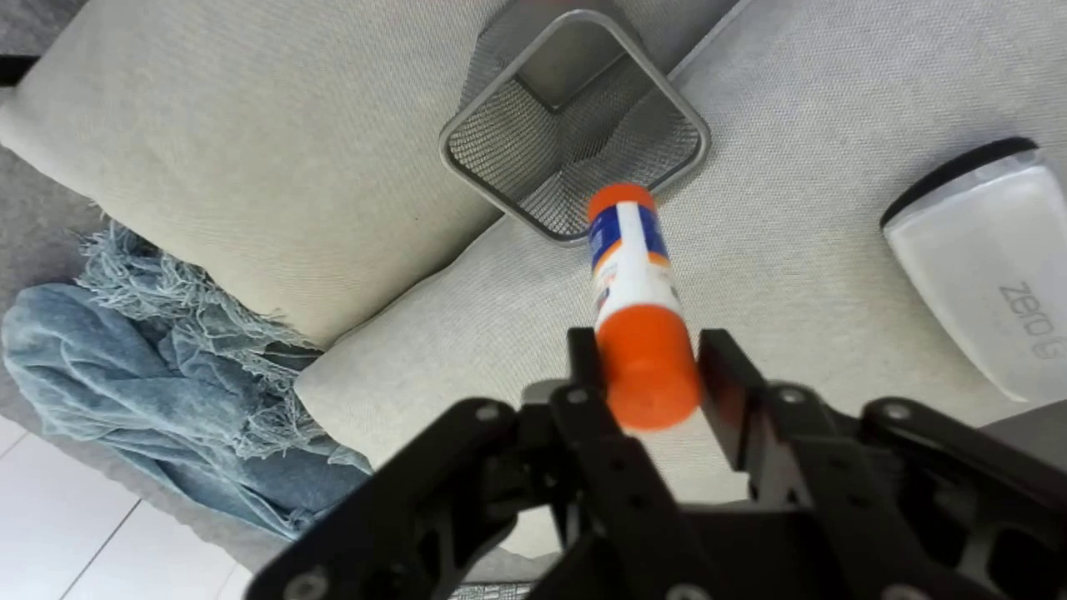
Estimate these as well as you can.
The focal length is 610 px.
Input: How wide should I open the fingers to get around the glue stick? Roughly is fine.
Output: 25 mm
